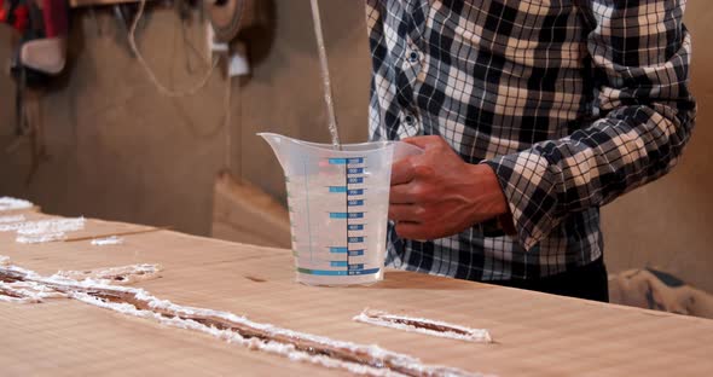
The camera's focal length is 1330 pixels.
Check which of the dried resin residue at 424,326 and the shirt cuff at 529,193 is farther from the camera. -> the shirt cuff
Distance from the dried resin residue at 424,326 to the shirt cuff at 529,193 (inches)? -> approximately 13.8 in
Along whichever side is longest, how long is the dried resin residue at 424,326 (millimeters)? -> approximately 121 mm
